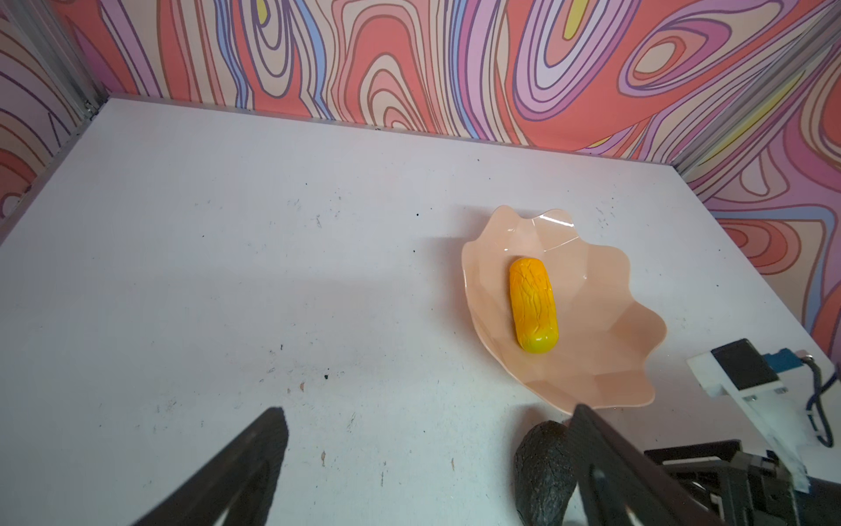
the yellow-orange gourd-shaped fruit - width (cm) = 4.9
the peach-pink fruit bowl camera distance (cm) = 34.3
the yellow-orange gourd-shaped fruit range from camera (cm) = 35.1
